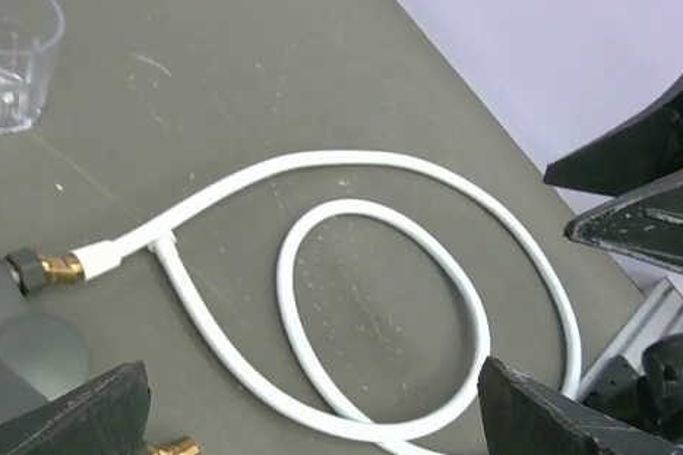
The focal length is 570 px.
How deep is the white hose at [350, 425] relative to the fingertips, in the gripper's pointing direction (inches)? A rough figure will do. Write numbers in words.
five inches

